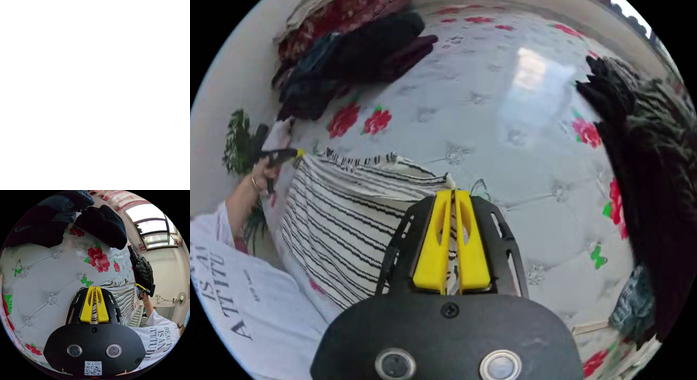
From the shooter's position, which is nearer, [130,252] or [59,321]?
[59,321]

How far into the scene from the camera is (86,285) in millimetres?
206

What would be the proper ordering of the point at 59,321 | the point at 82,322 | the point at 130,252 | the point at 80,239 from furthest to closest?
the point at 130,252
the point at 80,239
the point at 59,321
the point at 82,322

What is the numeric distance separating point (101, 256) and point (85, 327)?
30.8 centimetres

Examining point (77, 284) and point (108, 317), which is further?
point (77, 284)

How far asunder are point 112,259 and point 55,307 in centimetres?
39.6

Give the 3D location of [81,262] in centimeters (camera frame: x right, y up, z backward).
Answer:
(-5.5, 9.4, -19.8)

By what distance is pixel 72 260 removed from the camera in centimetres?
17.6

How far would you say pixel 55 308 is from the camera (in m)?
0.13

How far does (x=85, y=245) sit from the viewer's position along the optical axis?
0.21 meters

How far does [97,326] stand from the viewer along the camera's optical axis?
0.05 meters

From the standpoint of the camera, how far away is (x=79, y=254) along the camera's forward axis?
191 millimetres

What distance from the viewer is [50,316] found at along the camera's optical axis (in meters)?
0.12

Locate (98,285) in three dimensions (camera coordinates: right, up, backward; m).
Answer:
(0.011, 0.009, -0.244)

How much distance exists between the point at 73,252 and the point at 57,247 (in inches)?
2.51

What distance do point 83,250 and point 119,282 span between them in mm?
296

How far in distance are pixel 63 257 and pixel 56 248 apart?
0.150ft

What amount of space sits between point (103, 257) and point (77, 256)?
0.16m

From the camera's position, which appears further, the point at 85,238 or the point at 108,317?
the point at 85,238

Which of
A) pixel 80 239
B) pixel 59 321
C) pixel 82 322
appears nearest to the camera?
pixel 82 322

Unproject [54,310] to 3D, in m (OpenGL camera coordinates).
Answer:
(-0.122, -0.071, -0.129)

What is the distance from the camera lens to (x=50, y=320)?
116mm

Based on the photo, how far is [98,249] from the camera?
0.26 metres
